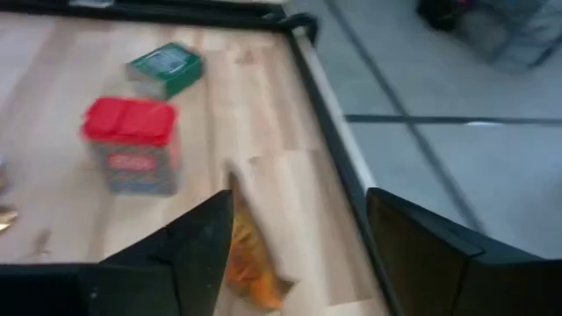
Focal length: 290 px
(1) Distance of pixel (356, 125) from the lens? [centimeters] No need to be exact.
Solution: 176 centimeters
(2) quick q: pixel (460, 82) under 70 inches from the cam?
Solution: no
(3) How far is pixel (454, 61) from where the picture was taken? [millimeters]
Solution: 2590 millimeters
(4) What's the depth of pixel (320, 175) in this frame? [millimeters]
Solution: 329 millimeters
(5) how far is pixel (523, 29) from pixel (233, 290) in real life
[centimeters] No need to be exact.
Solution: 335 centimeters
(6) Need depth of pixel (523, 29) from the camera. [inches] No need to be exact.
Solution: 97 inches
